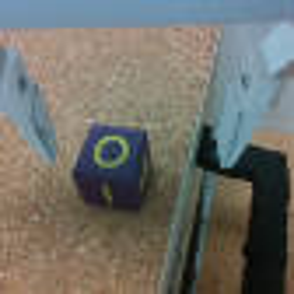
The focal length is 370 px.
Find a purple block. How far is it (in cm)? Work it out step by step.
Position in the image: (113, 166)
Endpoints: (112, 127), (112, 204)
Size in the image = 204 − 127 = 77 px
Real size ≈ 4.4 cm
Depth = focal length × real size / size in the image = 370 × 4.4 / 77 = 21.1 cm
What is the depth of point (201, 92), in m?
0.27
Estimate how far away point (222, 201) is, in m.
0.46
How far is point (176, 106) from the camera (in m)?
0.27
